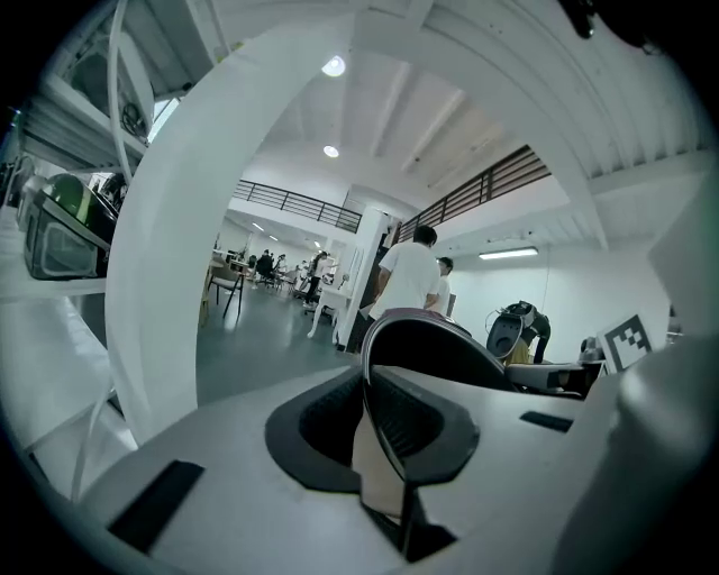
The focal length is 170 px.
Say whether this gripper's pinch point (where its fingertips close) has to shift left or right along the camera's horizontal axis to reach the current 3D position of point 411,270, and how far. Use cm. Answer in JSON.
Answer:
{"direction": "right", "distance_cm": 36.9}

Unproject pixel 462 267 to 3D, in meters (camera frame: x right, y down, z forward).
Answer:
(2.493, -0.436, 3.915)

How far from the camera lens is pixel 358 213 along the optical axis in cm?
574.9

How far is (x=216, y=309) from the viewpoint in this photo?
2.068m

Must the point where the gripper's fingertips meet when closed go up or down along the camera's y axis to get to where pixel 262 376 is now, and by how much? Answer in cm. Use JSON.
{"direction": "down", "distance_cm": 78.9}

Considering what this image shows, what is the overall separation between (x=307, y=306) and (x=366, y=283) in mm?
2163

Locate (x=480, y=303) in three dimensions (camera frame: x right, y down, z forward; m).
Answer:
(2.477, 0.400, 3.171)

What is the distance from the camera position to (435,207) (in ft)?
13.449

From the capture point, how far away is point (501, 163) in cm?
205.1

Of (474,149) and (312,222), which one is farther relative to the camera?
(312,222)

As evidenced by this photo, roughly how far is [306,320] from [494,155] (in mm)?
5870

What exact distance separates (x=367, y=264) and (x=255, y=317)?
198.1 cm

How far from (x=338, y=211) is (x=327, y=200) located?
56.8 centimetres

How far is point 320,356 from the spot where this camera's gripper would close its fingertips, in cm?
216.5

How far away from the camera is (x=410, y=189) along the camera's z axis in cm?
565.7

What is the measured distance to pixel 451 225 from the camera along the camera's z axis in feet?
10.184

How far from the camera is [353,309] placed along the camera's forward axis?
2338mm

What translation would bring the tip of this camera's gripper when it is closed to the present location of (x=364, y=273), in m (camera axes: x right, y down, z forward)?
(0.005, -0.217, 2.254)

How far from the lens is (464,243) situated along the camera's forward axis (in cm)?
321.4

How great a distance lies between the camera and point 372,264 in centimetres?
236.0

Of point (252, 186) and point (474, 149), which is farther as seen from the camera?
point (252, 186)

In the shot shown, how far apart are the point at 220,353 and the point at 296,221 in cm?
498.6

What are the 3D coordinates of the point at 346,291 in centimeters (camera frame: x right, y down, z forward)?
(-27.5, 10.3, 270.2)

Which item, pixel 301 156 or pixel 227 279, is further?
pixel 301 156

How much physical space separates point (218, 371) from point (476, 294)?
4.374m

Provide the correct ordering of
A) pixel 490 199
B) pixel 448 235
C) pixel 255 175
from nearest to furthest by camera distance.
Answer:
pixel 490 199 < pixel 448 235 < pixel 255 175

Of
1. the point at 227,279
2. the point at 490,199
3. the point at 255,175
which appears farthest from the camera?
the point at 255,175
